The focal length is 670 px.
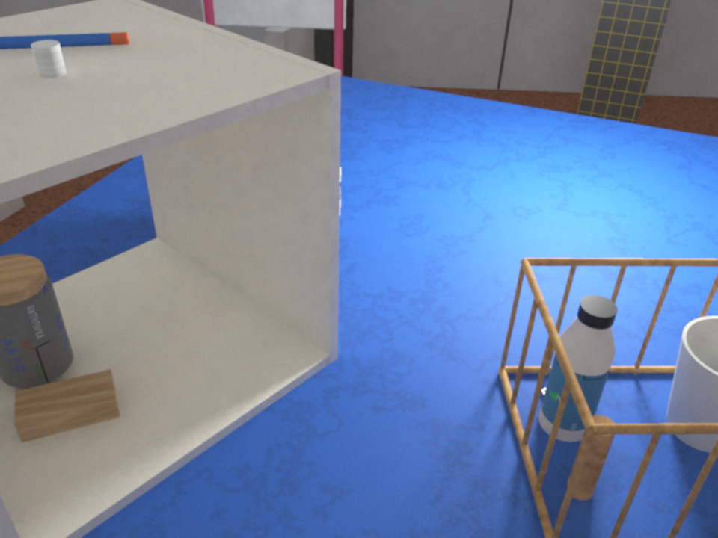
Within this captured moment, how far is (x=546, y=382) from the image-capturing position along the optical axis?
68.5 cm

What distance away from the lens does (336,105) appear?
54.1 centimetres

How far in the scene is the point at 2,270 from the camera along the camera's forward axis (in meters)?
0.60

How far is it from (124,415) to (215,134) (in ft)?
0.93

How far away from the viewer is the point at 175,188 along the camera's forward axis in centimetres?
77.4

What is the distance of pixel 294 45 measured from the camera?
282.9 cm

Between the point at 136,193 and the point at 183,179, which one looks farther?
the point at 136,193

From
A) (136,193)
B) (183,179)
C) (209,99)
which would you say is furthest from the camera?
(136,193)

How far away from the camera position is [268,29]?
273.6 centimetres

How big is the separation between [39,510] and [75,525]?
36 mm

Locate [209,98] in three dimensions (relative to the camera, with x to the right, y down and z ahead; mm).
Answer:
(-106, -121, 475)

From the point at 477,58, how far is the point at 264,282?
2.82 metres

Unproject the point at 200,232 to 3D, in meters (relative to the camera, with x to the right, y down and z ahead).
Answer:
(-0.184, -0.042, 0.777)

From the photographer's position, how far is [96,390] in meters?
0.61

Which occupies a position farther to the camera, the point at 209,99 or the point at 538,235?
the point at 538,235

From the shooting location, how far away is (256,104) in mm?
479

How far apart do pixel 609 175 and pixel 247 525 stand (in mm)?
799
